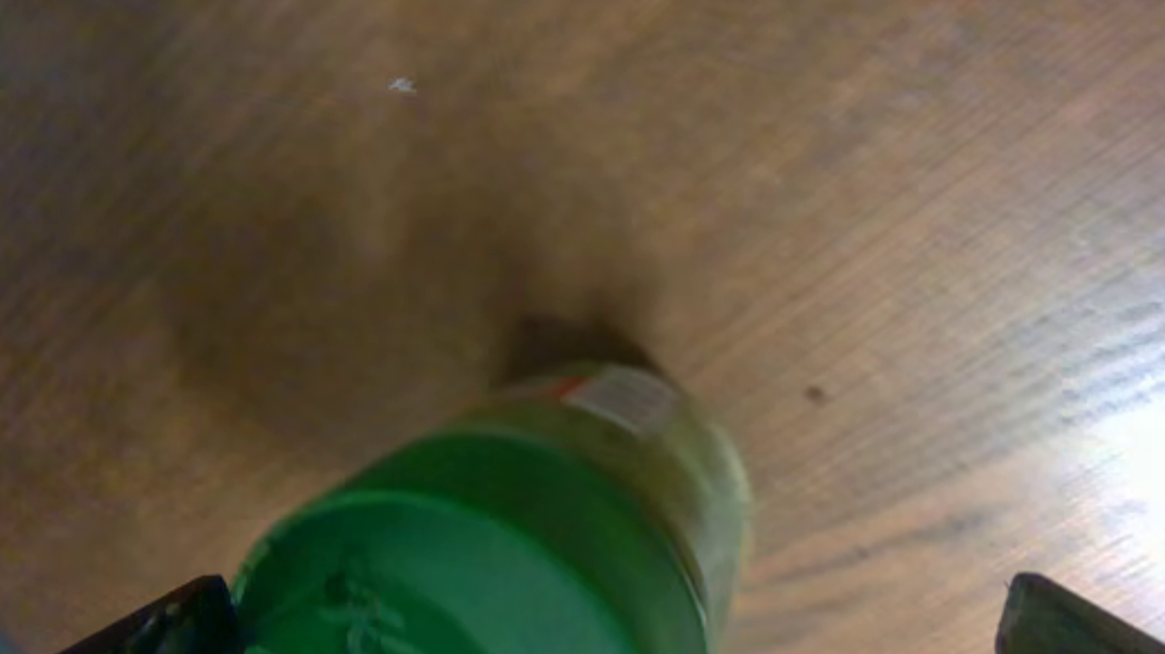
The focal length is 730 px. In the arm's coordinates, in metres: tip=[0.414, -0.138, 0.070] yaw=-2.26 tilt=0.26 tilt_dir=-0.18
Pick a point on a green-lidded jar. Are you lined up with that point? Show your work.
Green-lidded jar: at (485, 599)
Spot straight below the gripper: (623, 613)
Error right in the image: about -0.015 m
Error up in the image: about 0.007 m
Image right, in the arm's axes = (cos(yaw), sin(yaw)) = (cos(-2.26), sin(-2.26)) = (-0.636, -0.772)
Image up, in the arm's axes = (-sin(yaw), cos(yaw)) = (0.772, -0.636)
Move = error right * image right + error up * image up = -0.015 * (-0.636, -0.772) + 0.007 * (0.772, -0.636) = (0.015, 0.007) m
Goal = tip + move = (0.414, -0.138) + (0.015, 0.007) = (0.429, -0.131) m
Length of the move = sqrt(0.015^2 + 0.007^2) = 0.017 m
Lined up (within 0.02 m)? 0.017 < 0.02, so yes
